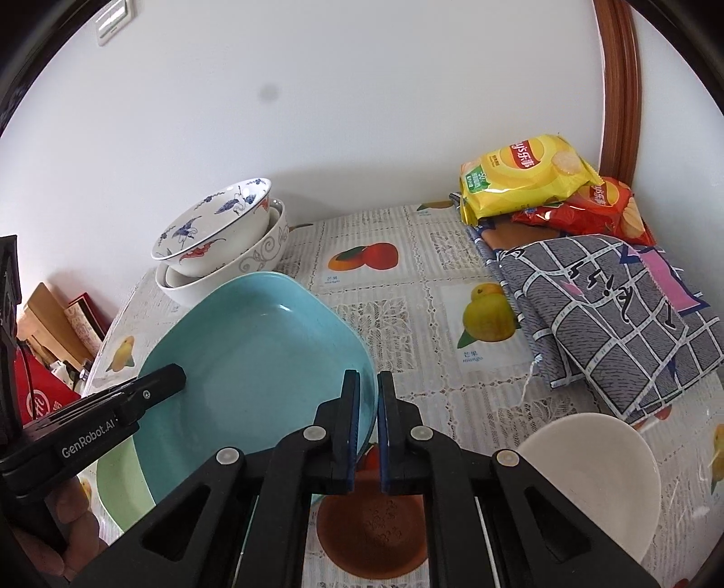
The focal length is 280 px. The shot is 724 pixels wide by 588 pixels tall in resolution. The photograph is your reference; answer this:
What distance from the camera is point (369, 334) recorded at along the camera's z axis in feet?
0.83

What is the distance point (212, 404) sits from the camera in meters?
0.15

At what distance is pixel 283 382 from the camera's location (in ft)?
0.48

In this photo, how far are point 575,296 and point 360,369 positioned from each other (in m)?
0.18

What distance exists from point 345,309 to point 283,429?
0.526 feet

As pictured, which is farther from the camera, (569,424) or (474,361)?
(474,361)

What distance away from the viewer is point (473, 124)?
0.33 metres

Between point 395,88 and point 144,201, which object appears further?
point 144,201

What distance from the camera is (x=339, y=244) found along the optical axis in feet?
1.19

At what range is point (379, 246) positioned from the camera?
0.34 m

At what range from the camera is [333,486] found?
0.208 ft

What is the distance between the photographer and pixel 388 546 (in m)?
0.12

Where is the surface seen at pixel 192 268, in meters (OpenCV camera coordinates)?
(-0.194, -0.044, 0.263)

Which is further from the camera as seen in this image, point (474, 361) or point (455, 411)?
point (474, 361)

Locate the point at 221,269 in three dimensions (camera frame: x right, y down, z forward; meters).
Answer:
(-0.147, -0.040, 0.252)

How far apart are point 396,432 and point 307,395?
74mm

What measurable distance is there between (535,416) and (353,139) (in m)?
0.40
